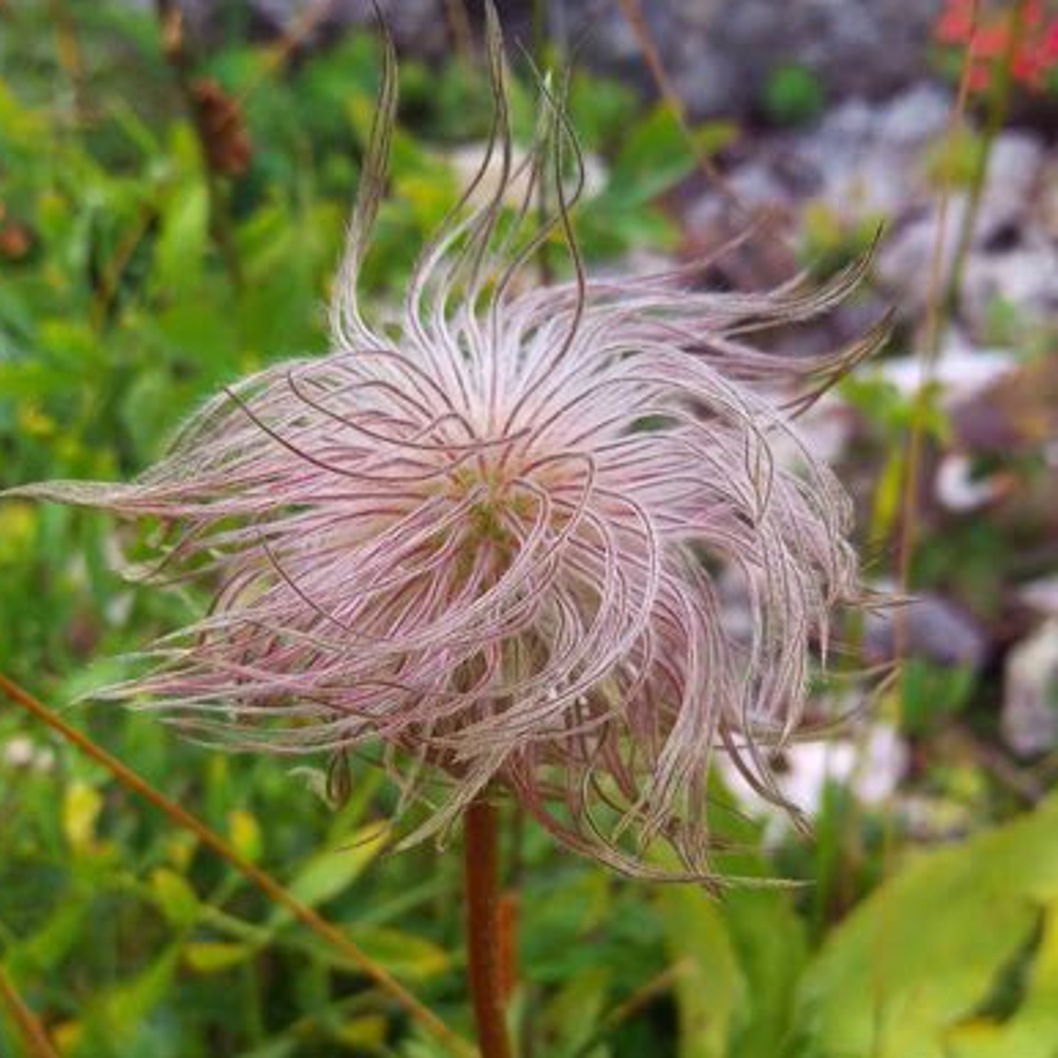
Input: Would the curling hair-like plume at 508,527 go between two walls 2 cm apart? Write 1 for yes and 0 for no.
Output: 0
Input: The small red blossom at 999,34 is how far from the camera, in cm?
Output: 48.9 cm
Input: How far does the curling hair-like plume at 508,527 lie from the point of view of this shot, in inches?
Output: 7.1 in
